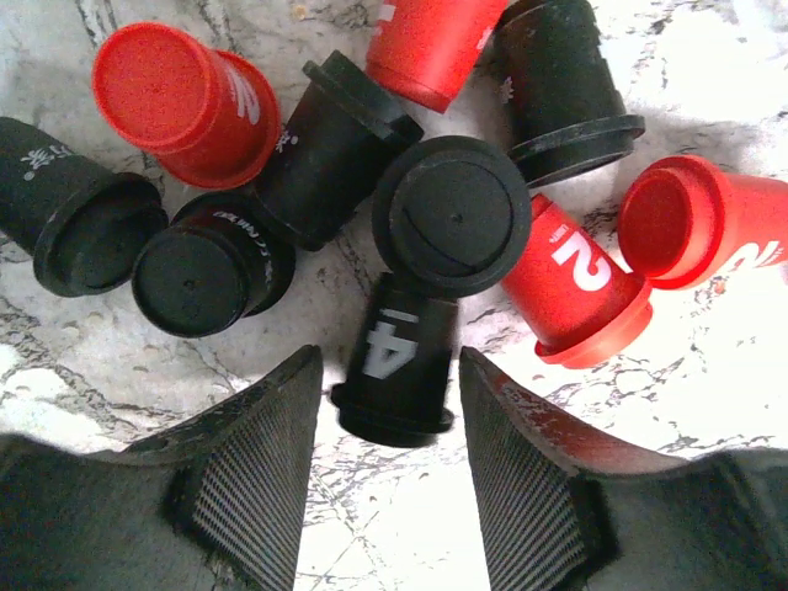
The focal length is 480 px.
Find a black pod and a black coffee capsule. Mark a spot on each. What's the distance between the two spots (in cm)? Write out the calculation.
Black pod: at (83, 218), depth ≈ 10.9 cm
Black coffee capsule: at (214, 270), depth ≈ 10.6 cm
Difference in the image plane ≈ 3.4 cm
Depth difference = 10.9 − 10.6 = 0.3 cm
Total distance = √(difference in the image plane² + depth difference²) = √(3.4² + 0.3²) = 3.4 cm
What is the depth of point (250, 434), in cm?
8.2
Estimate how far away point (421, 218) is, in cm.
10.5
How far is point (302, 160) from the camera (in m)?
0.114
